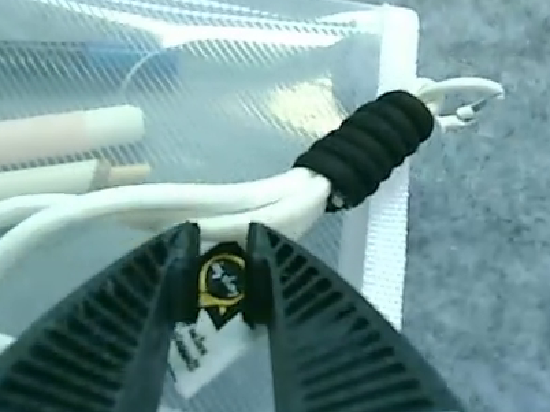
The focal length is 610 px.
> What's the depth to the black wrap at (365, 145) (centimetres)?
14.8cm.
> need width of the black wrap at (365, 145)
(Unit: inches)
0.7in.
